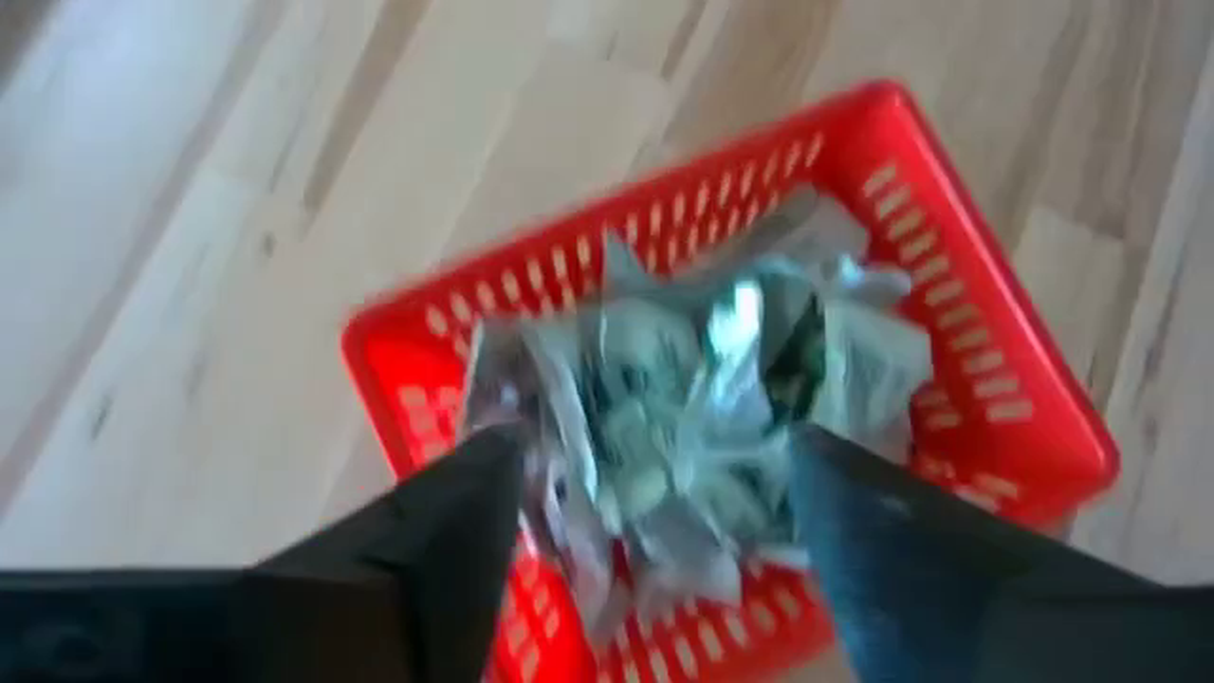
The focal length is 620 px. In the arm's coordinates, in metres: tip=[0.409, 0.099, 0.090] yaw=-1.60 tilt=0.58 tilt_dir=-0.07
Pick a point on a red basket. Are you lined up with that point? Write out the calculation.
Red basket: pixel (1013, 444)
Spot straight below the gripper: (651, 463)
Gap right in the picture ≈ 0.091 m
Gap up in the picture ≈ 0.004 m
Picture right, in the arm's axes = (cos(yaw), sin(yaw)) = (cos(-1.60), sin(-1.60)) = (-0.029, -1.000)
Picture up, in the arm's axes = (-sin(yaw), cos(yaw)) = (1.000, -0.029)
Move = gap right · picture right + gap up · picture up = 0.091 · (-0.029, -1.000) + 0.004 · (1.000, -0.029) = (0.001, -0.091) m
New position = tip + move = (0.409, 0.099) + (0.001, -0.091) = (0.410, 0.008) m
Distance to move = √(0.001² + (-0.091)²) = 0.091 m
Lined up (within 0.02 m)? 0.091 ≥ 0.02, so no
